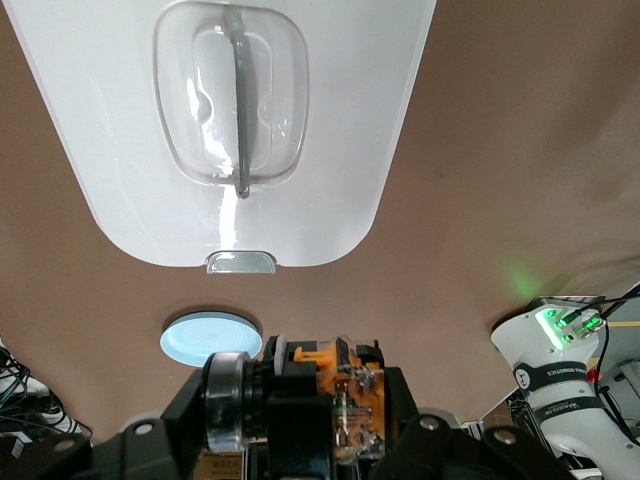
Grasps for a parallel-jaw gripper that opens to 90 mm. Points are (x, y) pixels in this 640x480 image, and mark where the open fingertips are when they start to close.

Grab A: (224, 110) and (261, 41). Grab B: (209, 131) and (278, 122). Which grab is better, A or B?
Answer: B

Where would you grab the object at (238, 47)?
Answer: [[221, 112], [270, 111]]

